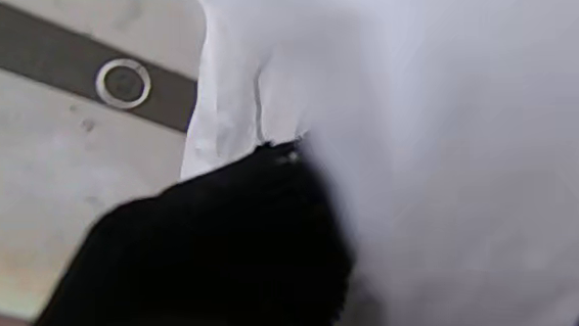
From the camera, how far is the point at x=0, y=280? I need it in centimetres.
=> approx. 32.7 centimetres
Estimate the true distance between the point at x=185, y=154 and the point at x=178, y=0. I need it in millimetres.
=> approx. 98 millimetres
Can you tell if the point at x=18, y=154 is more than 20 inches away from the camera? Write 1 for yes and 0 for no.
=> 0
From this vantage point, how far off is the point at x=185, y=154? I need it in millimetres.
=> approx. 358 millimetres
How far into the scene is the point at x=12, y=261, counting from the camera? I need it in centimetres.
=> approx. 32.9 centimetres
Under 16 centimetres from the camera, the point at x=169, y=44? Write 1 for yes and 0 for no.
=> 0
